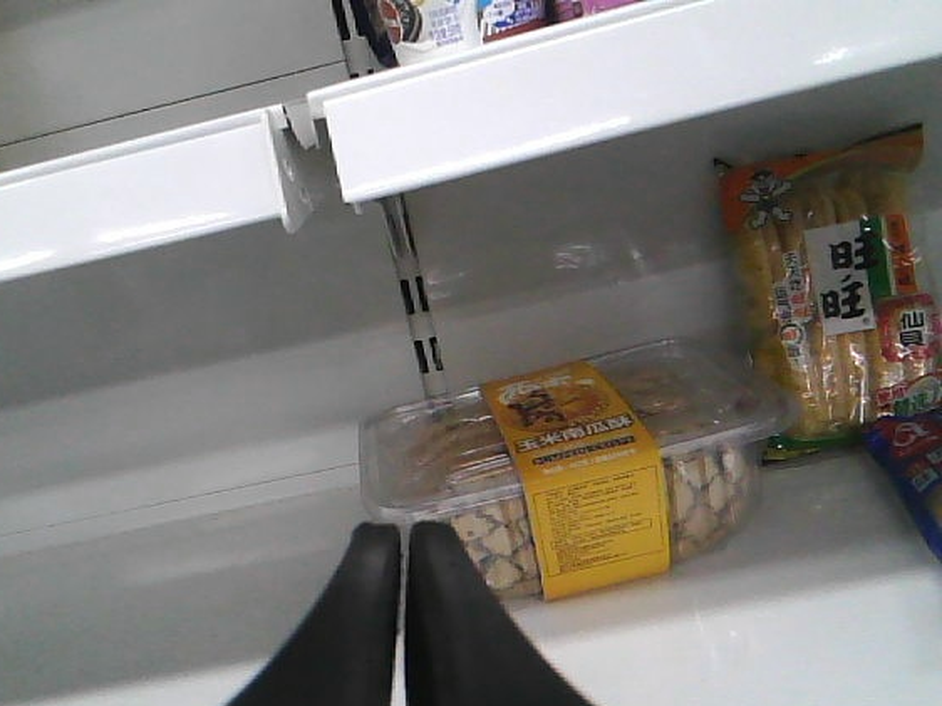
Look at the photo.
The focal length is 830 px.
### I'm about to grab the yellow label. How wide is it?
That'd be about 0.076m.

### What's nearer the camera in this picture, the snack bag at (x=843, y=314) or the yellow label?
It looks like the yellow label is nearer.

